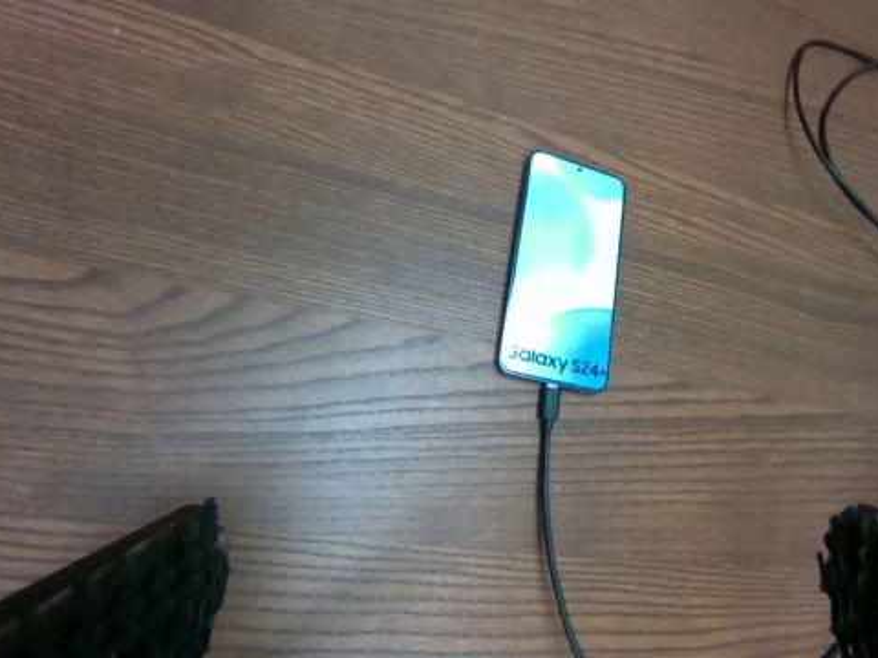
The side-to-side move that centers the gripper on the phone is 4 cm right.
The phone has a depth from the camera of 39 cm.
